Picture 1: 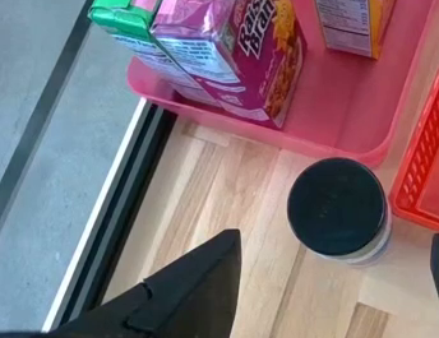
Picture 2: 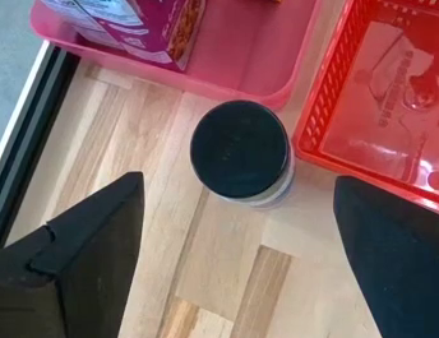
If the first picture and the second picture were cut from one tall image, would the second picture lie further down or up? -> Down.
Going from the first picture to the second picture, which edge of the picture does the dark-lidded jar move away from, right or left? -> Right.
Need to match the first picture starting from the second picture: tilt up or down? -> Up.
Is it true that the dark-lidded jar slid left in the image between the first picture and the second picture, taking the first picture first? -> Yes.
